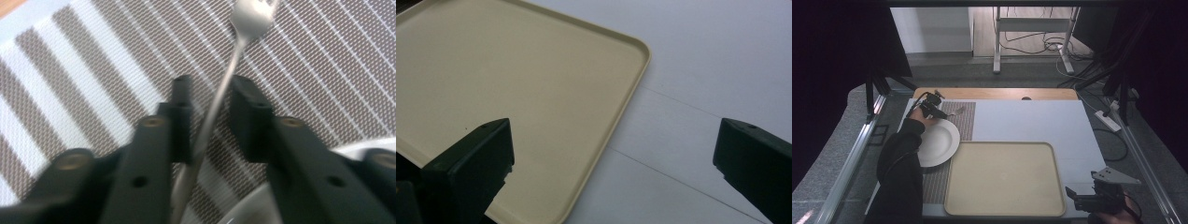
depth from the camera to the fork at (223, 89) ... 0.109 m
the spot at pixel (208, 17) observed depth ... 0.115 m
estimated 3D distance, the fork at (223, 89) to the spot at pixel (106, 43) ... 0.069 m
